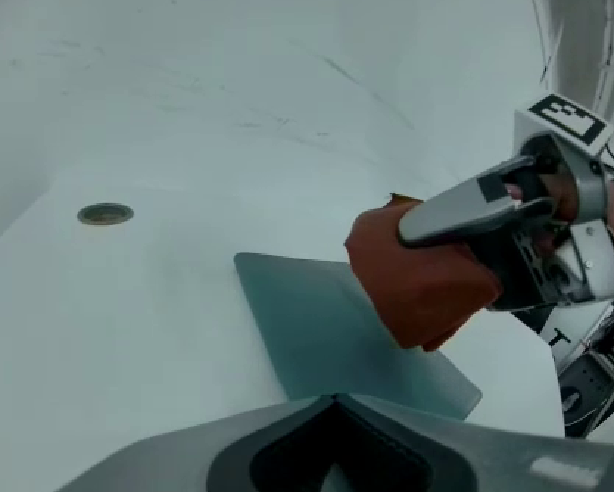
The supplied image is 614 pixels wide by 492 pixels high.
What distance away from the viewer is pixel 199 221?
0.29 metres

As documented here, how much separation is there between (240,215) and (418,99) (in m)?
0.55

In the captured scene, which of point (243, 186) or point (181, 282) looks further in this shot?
point (243, 186)

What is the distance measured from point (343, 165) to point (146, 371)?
0.51 metres

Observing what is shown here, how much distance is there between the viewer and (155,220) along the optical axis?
0.829 ft

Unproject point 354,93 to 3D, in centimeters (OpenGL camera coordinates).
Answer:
(8.8, 32.5, -43.0)

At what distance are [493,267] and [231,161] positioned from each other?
0.40 meters

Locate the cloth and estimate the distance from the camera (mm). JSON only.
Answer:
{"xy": [418, 279], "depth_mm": 121}

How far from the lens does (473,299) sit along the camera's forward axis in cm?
10.0

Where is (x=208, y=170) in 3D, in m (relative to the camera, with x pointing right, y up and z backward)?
(-0.167, 0.130, -0.371)

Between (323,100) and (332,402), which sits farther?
(323,100)

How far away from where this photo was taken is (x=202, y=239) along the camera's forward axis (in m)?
0.25

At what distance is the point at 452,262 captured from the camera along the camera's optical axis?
0.372ft

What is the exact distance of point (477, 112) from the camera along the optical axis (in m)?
0.66

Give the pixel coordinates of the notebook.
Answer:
[311, 333]

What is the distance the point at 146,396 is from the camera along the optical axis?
88 mm

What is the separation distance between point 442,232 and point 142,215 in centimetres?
31.5

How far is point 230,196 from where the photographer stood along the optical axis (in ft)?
1.35

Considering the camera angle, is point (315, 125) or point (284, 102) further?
point (315, 125)
